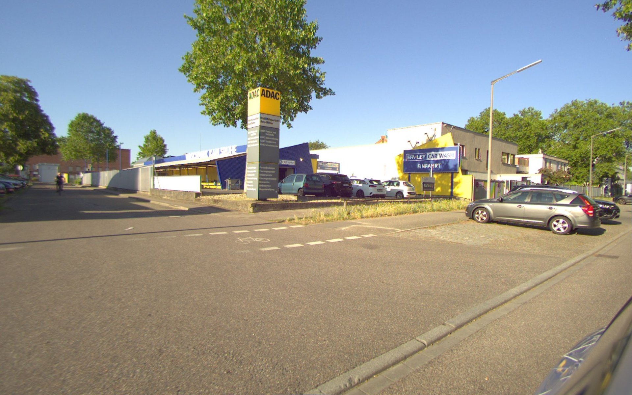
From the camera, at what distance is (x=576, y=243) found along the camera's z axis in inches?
379

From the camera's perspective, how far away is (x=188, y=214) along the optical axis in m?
13.3

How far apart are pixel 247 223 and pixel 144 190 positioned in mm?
22152

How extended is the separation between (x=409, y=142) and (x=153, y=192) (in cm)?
2657

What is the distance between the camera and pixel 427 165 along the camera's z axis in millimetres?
31971

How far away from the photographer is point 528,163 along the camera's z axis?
56336mm

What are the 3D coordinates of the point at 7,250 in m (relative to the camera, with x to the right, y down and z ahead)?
(-5.75, 1.04, 6.16)

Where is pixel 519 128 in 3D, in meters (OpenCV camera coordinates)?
(48.10, -14.54, 75.56)

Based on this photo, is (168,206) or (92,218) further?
(168,206)

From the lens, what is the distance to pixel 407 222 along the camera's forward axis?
12225 millimetres

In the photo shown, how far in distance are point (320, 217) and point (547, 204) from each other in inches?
323

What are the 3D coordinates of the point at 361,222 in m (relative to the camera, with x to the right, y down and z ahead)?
(1.80, 0.99, 11.83)

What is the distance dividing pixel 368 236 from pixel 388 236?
0.67 metres

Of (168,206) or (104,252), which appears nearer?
(104,252)

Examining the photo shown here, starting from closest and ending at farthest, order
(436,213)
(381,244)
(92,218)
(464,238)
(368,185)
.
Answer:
1. (381,244)
2. (464,238)
3. (92,218)
4. (436,213)
5. (368,185)

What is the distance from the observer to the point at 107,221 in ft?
34.3

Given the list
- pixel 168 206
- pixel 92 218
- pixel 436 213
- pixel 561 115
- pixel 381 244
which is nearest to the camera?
pixel 381 244

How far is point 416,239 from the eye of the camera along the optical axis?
8.99 m

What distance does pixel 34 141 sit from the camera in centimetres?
4789

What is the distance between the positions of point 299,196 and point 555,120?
74.5m

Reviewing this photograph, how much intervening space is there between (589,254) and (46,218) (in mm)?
15981

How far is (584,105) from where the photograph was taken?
226 feet

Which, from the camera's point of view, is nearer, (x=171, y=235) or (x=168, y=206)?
(x=171, y=235)
